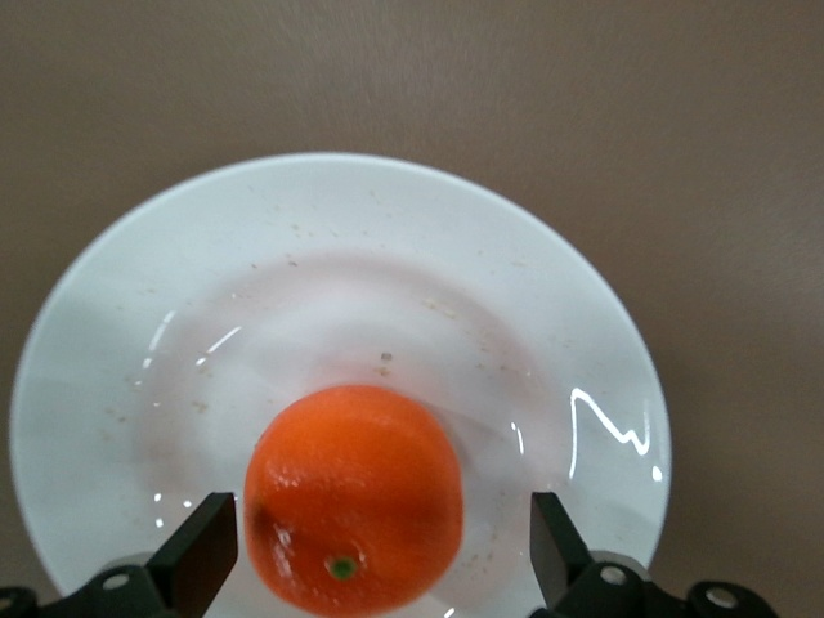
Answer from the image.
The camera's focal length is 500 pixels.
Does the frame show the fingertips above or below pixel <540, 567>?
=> above
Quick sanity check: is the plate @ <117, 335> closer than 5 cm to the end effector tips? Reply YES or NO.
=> NO
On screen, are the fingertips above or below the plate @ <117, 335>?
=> below
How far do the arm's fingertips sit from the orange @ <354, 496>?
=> about 21 mm
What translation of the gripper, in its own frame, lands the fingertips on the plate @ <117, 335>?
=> left by 93 mm, then up by 54 mm, then forward by 12 mm
